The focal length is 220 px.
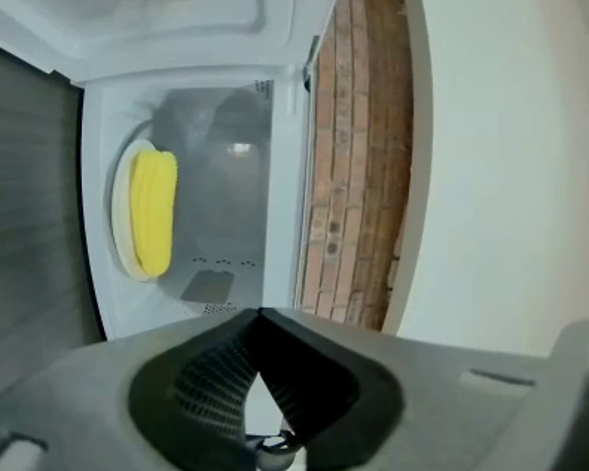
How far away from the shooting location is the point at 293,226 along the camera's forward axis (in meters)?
0.208

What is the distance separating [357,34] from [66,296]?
95.7 cm

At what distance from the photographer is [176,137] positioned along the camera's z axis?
0.345m

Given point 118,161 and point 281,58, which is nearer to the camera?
point 281,58

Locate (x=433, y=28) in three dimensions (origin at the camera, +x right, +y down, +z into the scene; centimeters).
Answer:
(45.1, -59.6, 46.5)

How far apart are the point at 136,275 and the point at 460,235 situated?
2.728 ft

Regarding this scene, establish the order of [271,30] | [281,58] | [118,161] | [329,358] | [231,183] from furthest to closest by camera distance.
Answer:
[231,183], [118,161], [281,58], [271,30], [329,358]

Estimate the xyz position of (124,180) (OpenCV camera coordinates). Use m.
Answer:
(-0.185, -0.056, 0.198)

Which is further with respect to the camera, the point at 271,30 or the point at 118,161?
the point at 118,161

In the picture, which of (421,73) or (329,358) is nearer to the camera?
(329,358)

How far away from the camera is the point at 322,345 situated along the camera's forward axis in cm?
8.0

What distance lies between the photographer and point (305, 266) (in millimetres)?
758

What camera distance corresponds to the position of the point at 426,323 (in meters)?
0.734

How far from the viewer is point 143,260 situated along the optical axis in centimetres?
22.8

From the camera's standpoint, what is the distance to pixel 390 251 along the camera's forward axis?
0.776m

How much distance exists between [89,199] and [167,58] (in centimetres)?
16.5

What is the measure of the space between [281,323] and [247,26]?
0.180 m

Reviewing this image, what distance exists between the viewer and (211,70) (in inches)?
6.17

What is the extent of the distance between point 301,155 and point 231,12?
0.125 m

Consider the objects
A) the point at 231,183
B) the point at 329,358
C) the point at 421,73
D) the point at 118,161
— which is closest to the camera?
the point at 329,358

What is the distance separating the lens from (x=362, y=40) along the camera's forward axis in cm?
57.3

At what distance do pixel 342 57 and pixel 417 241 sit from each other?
0.622m

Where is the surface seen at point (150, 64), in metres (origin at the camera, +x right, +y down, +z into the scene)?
(-0.120, -0.145, 0.133)
